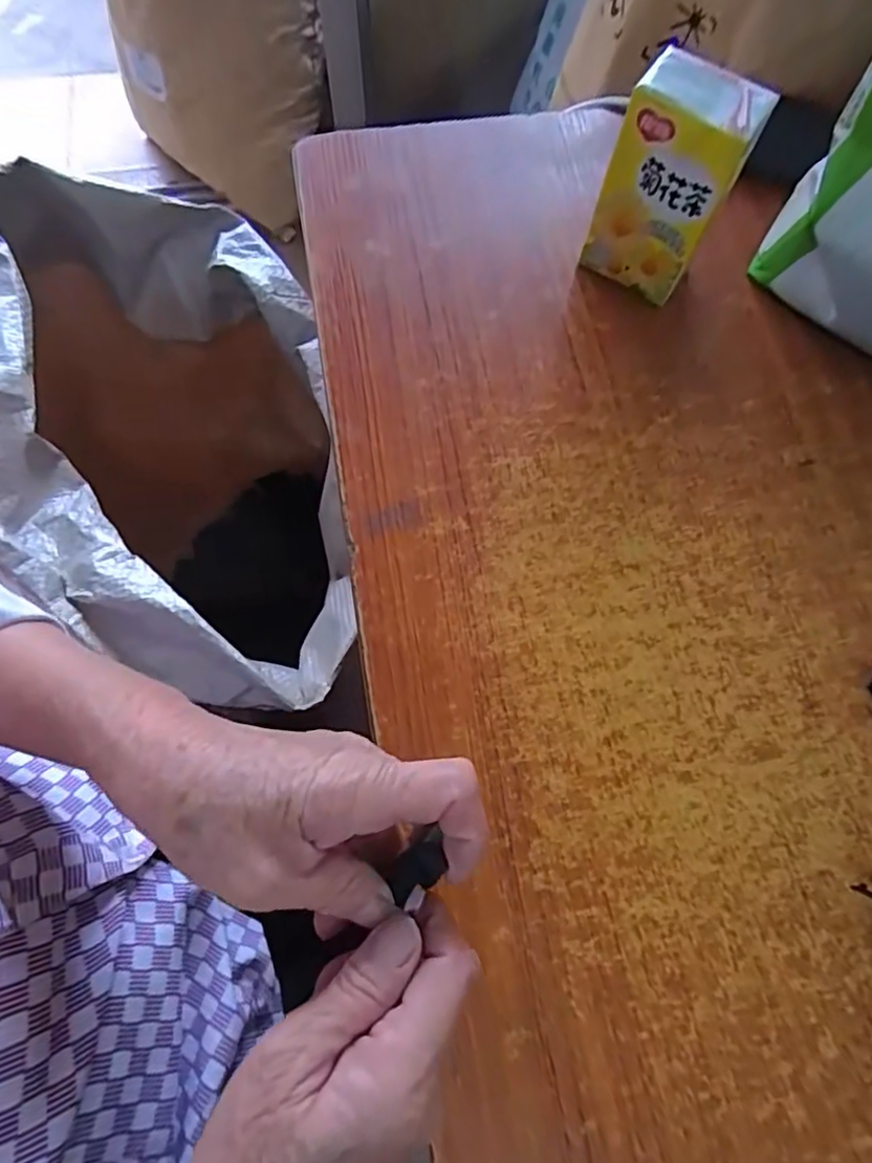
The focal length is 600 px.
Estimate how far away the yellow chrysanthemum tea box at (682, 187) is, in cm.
35.3
